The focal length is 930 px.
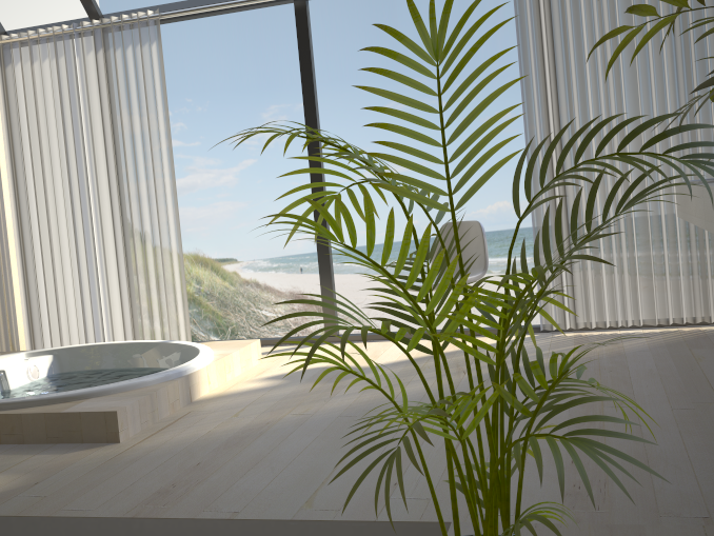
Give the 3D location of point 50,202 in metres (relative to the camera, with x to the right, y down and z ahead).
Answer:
(-1.97, -0.42, 5.85)

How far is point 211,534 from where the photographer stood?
2599 millimetres

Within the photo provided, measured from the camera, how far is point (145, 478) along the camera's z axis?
3047 millimetres

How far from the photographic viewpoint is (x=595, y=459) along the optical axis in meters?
1.46

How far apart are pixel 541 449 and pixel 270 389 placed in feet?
5.44

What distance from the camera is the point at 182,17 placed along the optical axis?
5.62 metres

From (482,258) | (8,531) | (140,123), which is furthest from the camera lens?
(140,123)

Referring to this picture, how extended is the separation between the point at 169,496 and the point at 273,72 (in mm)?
13239

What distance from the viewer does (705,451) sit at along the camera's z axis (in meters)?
2.88

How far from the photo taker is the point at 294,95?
15.5 m

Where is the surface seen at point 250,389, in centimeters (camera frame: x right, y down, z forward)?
(-51, 57, 440)

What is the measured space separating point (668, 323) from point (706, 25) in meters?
1.54

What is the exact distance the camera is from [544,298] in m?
1.88

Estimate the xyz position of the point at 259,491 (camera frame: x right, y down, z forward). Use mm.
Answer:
(-295, 674, 2820)

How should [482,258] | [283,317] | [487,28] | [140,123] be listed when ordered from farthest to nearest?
[487,28]
[140,123]
[482,258]
[283,317]

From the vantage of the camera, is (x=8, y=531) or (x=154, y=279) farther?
(x=154, y=279)

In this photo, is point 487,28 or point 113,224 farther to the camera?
point 487,28

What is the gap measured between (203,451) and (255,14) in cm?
1300

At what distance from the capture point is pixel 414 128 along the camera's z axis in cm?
1559

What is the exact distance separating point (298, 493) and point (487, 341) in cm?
258

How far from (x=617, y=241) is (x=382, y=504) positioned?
9.52 ft

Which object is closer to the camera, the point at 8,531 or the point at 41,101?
the point at 8,531

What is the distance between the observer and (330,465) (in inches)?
119
